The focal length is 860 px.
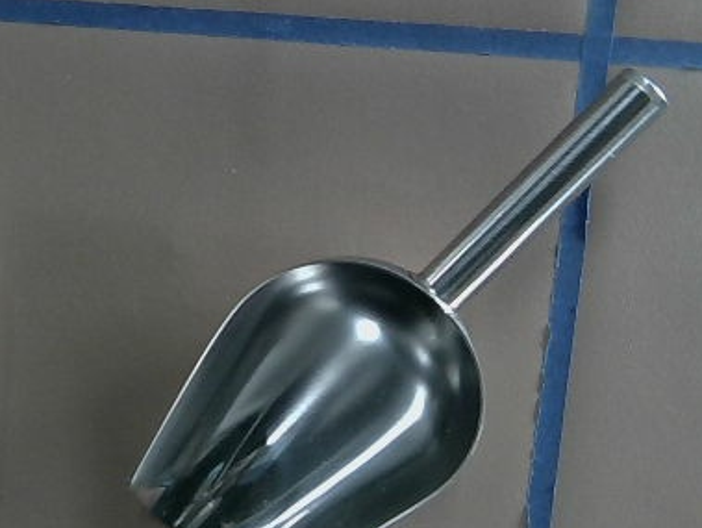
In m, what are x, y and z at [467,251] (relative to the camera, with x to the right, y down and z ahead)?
(0.039, -0.004, 0.292)

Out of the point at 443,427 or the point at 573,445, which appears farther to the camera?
the point at 573,445

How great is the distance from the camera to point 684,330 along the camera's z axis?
33.7 cm

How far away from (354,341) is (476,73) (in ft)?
0.375

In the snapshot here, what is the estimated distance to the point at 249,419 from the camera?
31.1 cm

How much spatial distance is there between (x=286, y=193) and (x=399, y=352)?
80 millimetres

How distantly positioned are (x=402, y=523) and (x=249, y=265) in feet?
0.395

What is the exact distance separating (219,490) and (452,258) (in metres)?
0.124

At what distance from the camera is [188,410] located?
1.027ft

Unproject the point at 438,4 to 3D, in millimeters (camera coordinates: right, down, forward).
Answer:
(33, -98, 334)

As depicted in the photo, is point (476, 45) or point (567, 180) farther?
point (476, 45)

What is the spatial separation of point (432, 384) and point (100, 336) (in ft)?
0.447

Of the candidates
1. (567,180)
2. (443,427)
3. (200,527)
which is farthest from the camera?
(200,527)

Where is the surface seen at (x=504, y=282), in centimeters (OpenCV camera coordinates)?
(5.9, 0.7, 33.8)

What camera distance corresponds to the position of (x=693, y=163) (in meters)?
0.334

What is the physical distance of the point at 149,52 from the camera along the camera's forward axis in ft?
1.106

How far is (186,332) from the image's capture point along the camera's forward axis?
342 millimetres

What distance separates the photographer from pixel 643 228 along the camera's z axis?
336 millimetres

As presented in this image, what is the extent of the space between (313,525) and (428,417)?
61 mm

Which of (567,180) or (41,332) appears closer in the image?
(567,180)

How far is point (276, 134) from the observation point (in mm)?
337

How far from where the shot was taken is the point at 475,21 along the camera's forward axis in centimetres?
33.4

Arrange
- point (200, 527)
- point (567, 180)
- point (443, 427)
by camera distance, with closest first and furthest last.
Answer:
1. point (567, 180)
2. point (443, 427)
3. point (200, 527)
